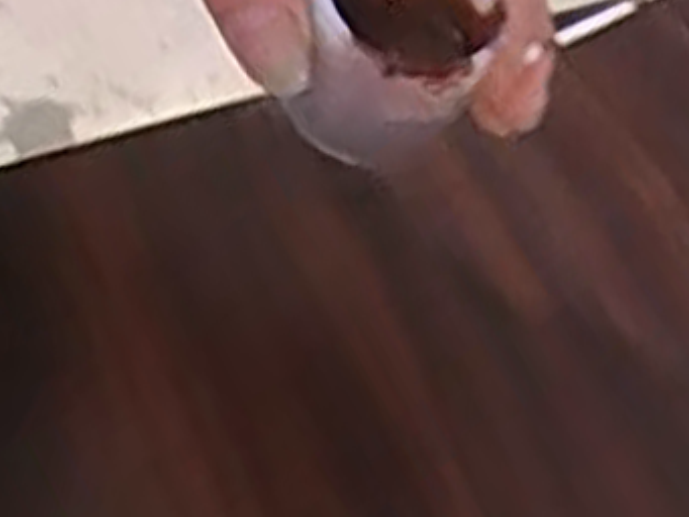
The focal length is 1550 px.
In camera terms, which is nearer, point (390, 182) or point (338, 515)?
point (338, 515)

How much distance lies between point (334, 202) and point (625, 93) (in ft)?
0.405

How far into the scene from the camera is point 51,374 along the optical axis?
1.637ft

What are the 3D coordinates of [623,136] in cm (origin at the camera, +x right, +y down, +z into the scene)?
(10.2, -4.5, 56.9)

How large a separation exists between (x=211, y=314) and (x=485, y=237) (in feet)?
0.320

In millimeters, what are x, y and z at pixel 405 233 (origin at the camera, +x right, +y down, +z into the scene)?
(21, -9, 531)

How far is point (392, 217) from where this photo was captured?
1.755 ft

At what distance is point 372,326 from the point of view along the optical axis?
512 mm

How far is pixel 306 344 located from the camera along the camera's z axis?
0.507 meters

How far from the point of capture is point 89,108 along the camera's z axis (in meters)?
1.681

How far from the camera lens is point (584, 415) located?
495mm

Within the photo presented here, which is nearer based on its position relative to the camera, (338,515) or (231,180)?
(338,515)

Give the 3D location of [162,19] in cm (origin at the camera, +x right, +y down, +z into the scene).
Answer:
(-20.8, -27.3, 176.6)

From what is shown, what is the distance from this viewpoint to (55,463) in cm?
47.9

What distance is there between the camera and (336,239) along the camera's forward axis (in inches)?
20.89

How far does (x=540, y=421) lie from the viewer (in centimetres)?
49.2

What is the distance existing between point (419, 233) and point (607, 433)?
0.095 meters

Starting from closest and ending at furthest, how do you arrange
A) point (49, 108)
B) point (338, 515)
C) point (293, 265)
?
point (338, 515)
point (293, 265)
point (49, 108)

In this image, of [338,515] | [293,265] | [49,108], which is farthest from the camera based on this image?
[49,108]

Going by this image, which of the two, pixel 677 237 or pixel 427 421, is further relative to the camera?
pixel 677 237

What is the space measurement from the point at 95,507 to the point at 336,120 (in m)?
0.164

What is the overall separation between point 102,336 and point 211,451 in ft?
0.188

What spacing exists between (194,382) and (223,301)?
3.2 cm
